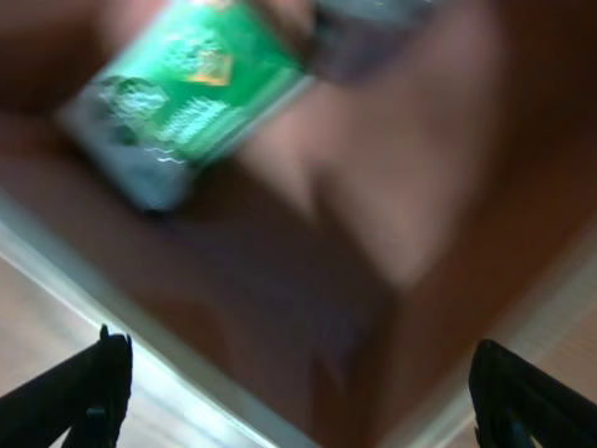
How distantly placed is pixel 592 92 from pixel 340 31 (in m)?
0.116

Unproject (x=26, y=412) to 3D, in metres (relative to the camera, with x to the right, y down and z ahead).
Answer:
(-0.041, 0.029, 0.061)

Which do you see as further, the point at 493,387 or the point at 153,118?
the point at 153,118

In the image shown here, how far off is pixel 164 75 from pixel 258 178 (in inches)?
2.38

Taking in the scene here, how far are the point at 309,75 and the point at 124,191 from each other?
0.097 meters

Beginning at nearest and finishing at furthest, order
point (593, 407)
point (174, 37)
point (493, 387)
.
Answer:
point (593, 407), point (493, 387), point (174, 37)

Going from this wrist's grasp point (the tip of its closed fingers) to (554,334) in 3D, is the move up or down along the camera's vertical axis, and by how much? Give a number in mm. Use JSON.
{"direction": "down", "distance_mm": 20}

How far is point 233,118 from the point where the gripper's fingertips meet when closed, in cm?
11.1

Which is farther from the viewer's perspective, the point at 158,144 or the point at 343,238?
the point at 343,238

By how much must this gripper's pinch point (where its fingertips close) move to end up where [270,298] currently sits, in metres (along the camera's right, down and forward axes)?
(-0.014, 0.003, 0.108)

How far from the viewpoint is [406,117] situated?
18.6 centimetres

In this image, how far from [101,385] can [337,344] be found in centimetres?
14.0

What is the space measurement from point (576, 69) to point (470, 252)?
0.094m

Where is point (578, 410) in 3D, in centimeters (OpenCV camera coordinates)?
(4.4, 2.9, 6.3)

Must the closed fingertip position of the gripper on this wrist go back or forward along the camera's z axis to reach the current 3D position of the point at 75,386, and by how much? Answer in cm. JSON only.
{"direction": "back", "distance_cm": 2.2}

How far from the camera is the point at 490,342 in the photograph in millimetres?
89

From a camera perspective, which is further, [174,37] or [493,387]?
[174,37]

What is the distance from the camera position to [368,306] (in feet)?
0.660

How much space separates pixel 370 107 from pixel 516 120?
67 mm

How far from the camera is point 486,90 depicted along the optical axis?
0.596 feet

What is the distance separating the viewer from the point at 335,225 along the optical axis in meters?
0.195

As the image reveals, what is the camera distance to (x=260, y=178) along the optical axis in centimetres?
19.3

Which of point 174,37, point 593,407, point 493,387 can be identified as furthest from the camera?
point 174,37

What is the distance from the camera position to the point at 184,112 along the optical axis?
0.165 m

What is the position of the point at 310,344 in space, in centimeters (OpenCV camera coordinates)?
(0.6, 5.9, 20.0)

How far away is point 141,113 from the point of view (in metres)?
0.164

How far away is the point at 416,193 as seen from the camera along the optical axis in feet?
0.627
